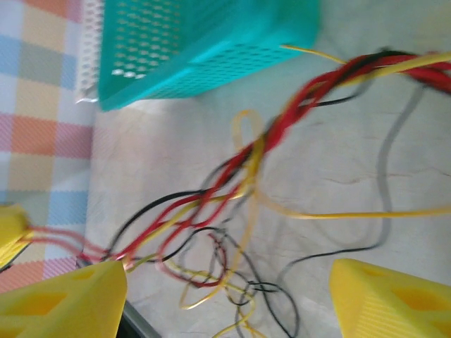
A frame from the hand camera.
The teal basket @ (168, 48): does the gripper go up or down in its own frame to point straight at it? Up
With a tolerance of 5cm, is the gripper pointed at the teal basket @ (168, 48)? No
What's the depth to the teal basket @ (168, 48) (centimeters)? 35.6cm
